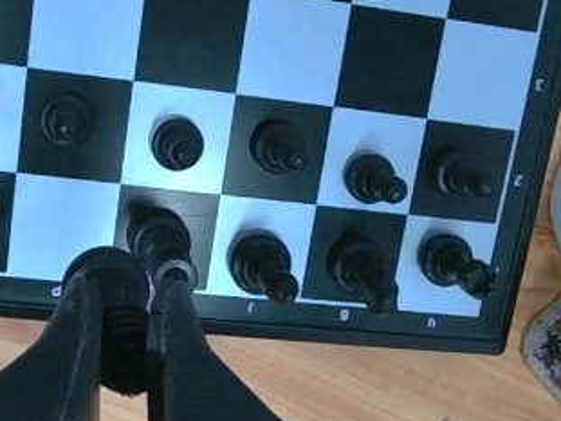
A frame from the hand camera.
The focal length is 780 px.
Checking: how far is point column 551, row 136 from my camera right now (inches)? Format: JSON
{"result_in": 11}
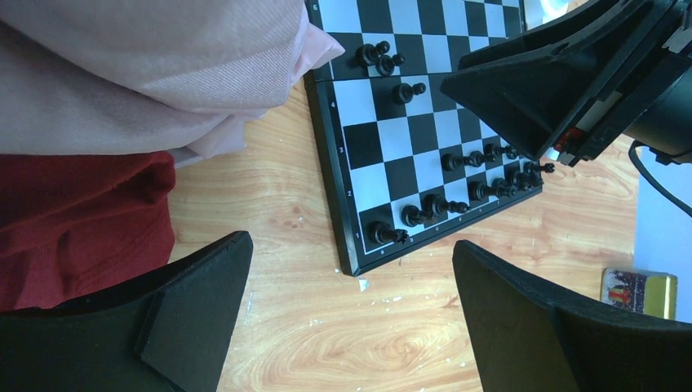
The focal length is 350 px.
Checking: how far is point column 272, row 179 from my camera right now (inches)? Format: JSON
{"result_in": 9}
